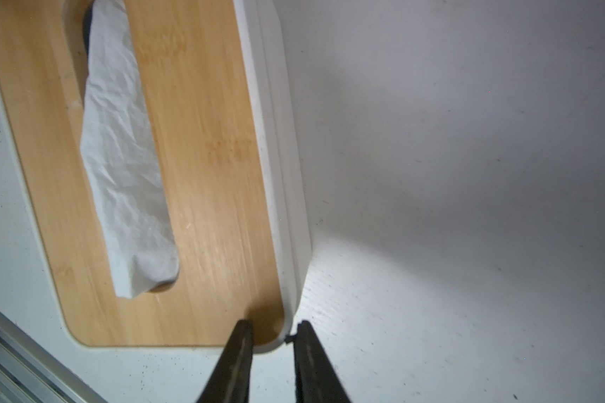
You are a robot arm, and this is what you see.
Operator: In the real world, how wide is the tissue paper?
Robot: around 3.0cm
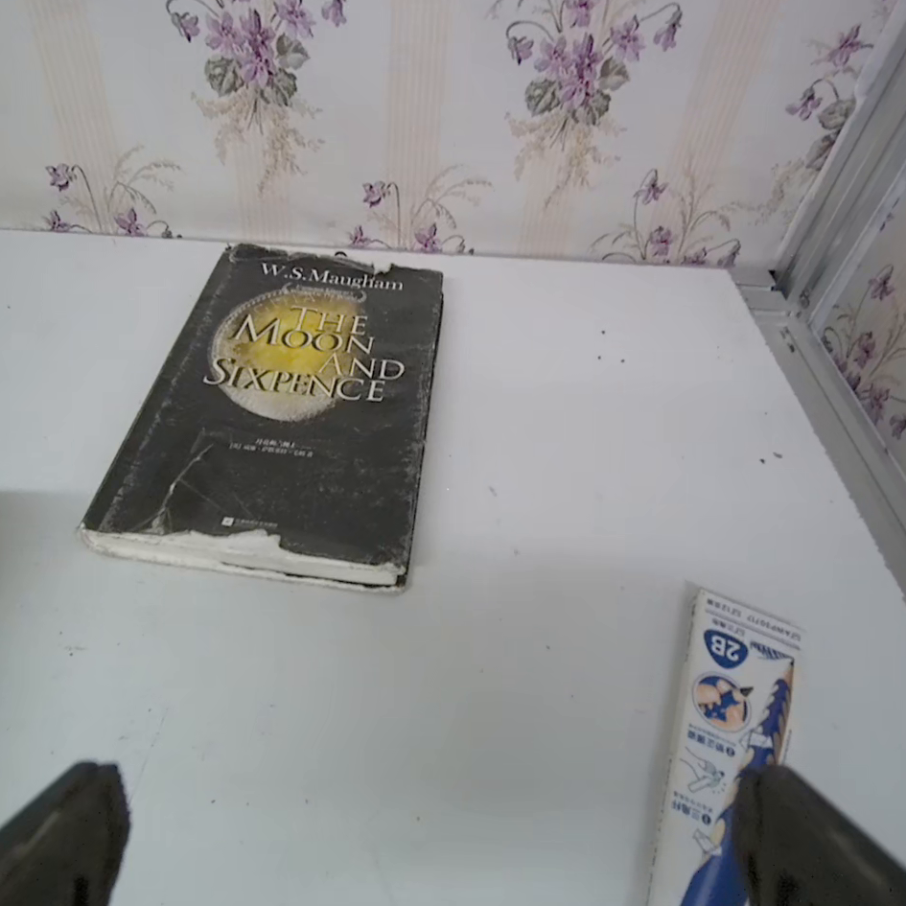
Operator: In the real world, how wide is the black book?
Robot: around 15.0cm
